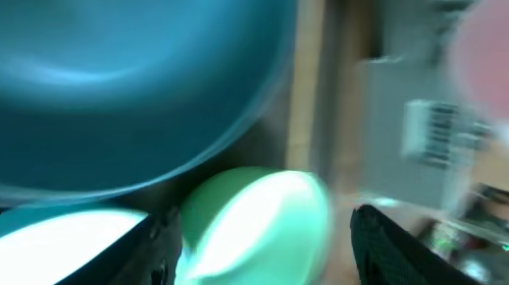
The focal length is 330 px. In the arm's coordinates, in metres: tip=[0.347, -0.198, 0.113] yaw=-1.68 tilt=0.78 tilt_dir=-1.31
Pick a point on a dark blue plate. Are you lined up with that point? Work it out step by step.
Dark blue plate: pixel (90, 44)
Where the gripper would land if lowered vertically: (140, 149)
Error right in the image ≈ -0.008 m
Error up in the image ≈ 0.048 m
Image right, in the arm's axes = (cos(yaw), sin(yaw)) = (cos(-1.68), sin(-1.68)) = (-0.109, -0.994)
Image up, in the arm's axes = (-sin(yaw), cos(yaw)) = (0.994, -0.109)
Move = error right × image right + error up × image up = -0.008 × (-0.109, -0.994) + 0.048 × (0.994, -0.109) = (0.049, 0.003) m
Goal = tip + move = (0.347, -0.198) + (0.049, 0.003) = (0.396, -0.195) m
Distance to move = √(0.049² + 0.003²) = 0.049 m
Lined up (within 0.02 m)? 0.049 ≥ 0.02, so no
